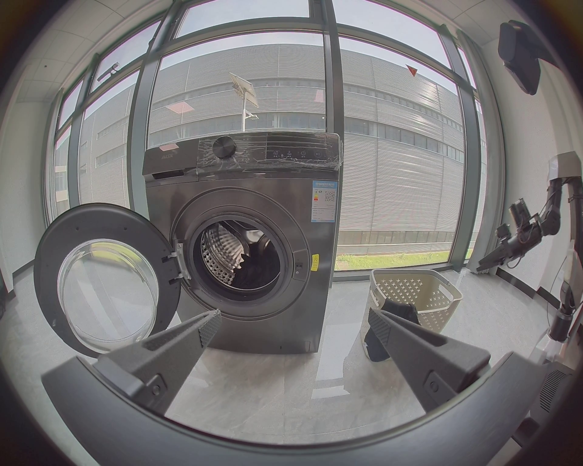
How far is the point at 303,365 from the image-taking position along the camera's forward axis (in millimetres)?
540

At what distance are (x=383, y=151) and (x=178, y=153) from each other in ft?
3.85

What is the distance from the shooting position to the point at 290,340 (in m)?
0.55

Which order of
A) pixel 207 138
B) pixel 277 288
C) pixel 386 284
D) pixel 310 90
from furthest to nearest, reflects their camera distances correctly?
pixel 310 90, pixel 386 284, pixel 277 288, pixel 207 138

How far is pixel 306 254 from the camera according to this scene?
44.7 cm

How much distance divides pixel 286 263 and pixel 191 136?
1.13 meters

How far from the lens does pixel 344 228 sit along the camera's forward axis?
1093 mm

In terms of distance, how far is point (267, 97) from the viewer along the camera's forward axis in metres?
0.83

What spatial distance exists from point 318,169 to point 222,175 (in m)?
0.24

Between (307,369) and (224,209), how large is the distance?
68.6 centimetres

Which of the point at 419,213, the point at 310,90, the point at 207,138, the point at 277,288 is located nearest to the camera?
the point at 207,138

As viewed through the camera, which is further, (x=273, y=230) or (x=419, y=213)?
(x=419, y=213)

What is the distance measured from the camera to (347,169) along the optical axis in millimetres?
965

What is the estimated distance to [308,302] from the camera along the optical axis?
1.619 ft

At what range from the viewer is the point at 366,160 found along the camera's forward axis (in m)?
0.95

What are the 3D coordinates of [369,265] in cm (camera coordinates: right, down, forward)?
(65.8, 27.6, 121.6)

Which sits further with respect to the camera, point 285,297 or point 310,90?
point 310,90

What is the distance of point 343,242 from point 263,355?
886mm

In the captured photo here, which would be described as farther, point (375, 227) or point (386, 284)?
point (375, 227)

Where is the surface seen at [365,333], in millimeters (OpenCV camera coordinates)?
(336, 456, 597)

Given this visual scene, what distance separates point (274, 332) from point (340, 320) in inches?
17.27

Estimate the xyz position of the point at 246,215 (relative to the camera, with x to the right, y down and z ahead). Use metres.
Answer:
(-0.121, -0.047, 0.416)

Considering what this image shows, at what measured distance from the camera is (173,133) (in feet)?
2.89
